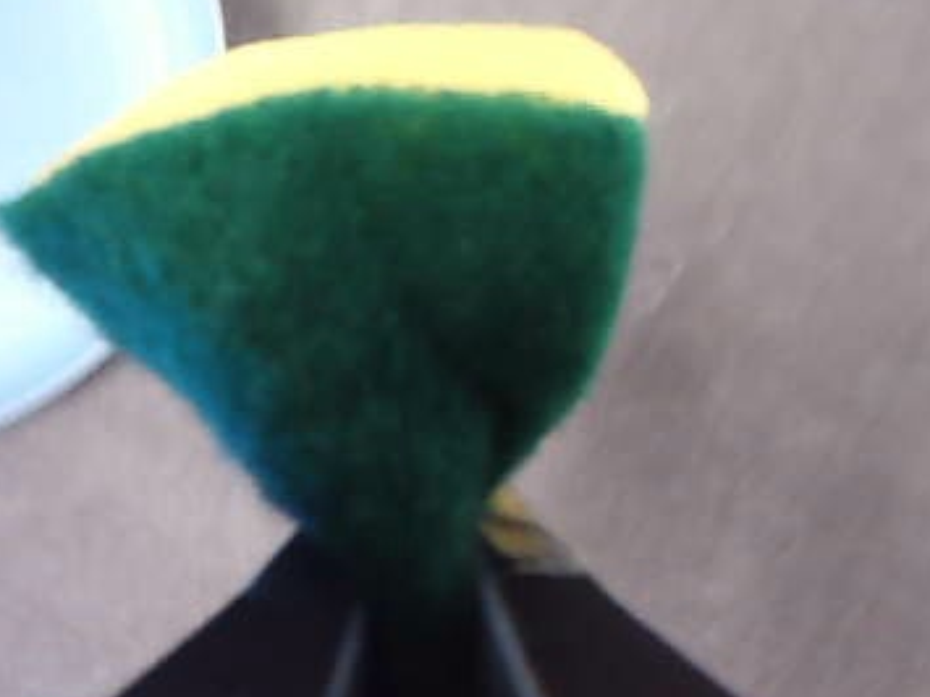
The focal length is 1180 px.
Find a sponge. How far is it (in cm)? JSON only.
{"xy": [360, 237], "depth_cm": 10.1}
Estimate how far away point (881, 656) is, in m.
0.35
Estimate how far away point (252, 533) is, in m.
0.33
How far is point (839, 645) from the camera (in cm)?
34.6
